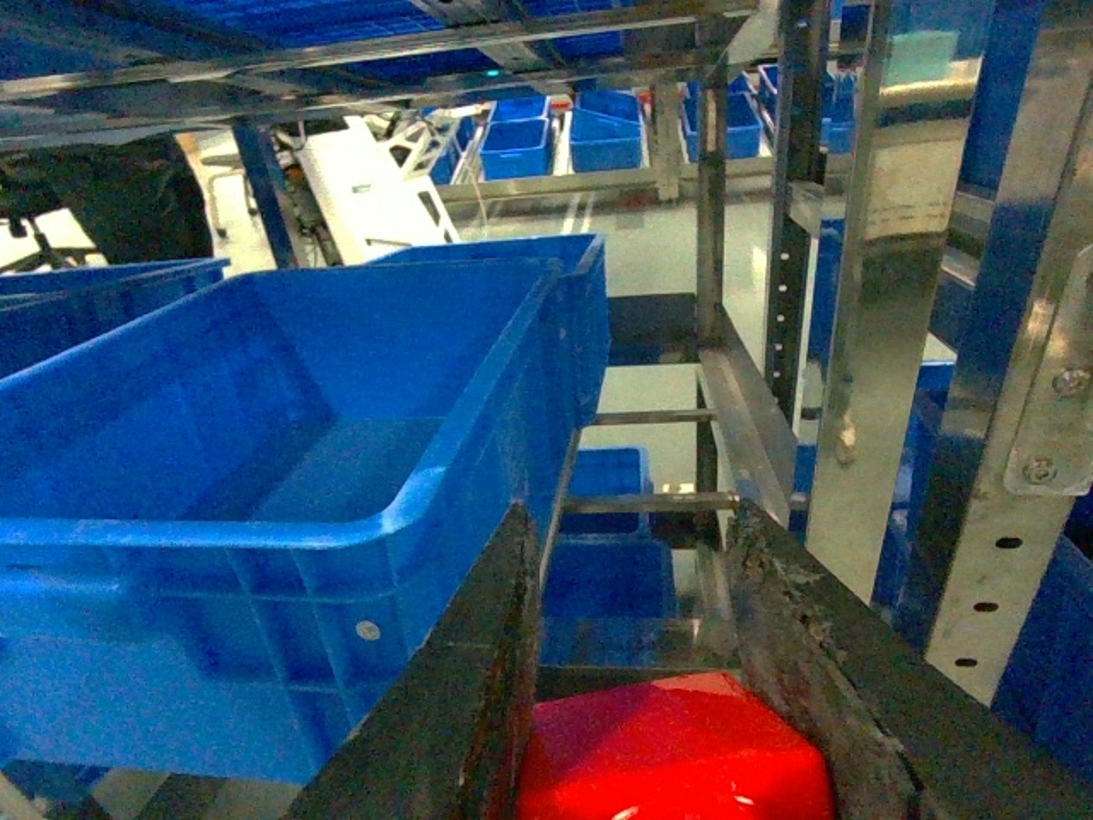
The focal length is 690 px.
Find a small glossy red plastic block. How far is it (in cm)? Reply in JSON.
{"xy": [689, 747], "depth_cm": 7.3}
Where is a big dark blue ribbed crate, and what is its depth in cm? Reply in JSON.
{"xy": [257, 482], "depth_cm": 63.1}
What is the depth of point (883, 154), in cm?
24.0
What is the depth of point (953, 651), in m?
0.42
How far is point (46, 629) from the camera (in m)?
0.27
